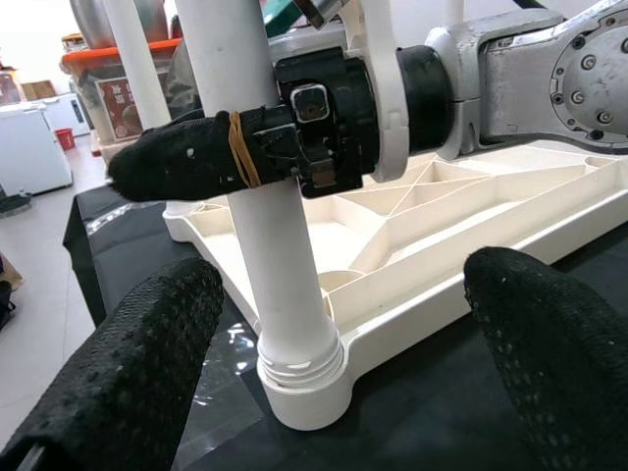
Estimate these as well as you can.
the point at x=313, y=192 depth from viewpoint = 6.5 inches
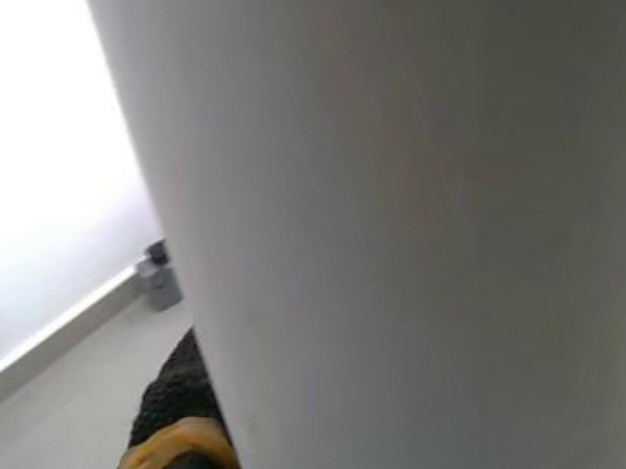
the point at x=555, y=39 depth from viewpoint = 1.8 inches
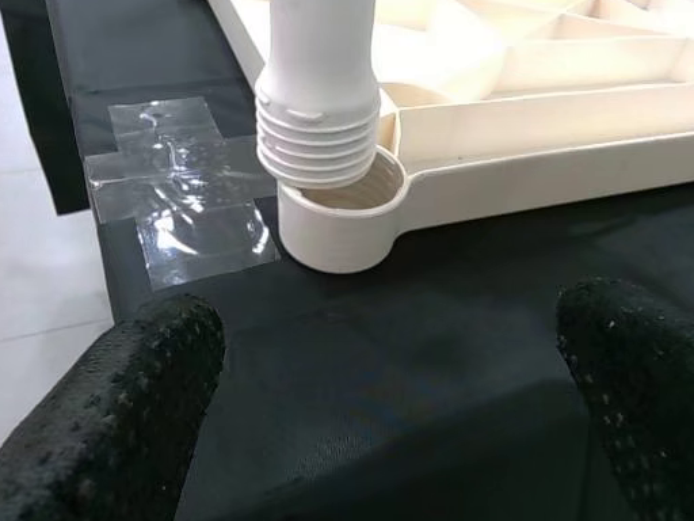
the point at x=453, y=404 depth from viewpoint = 6.9 inches
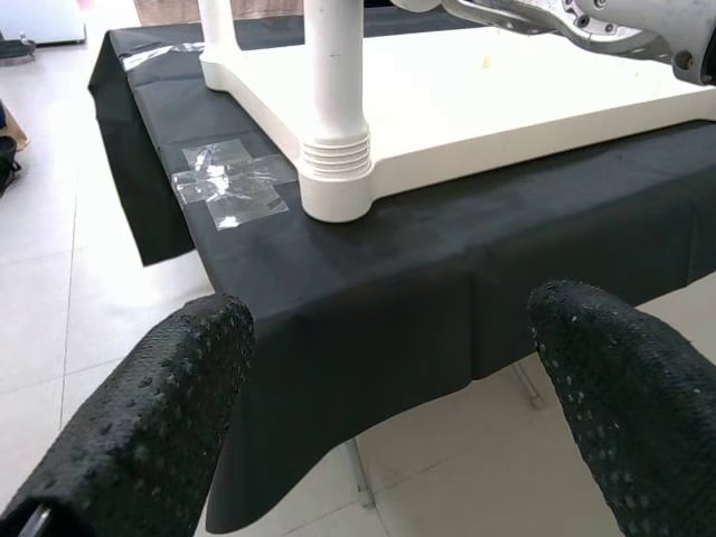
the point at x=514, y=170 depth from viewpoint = 13.9 inches
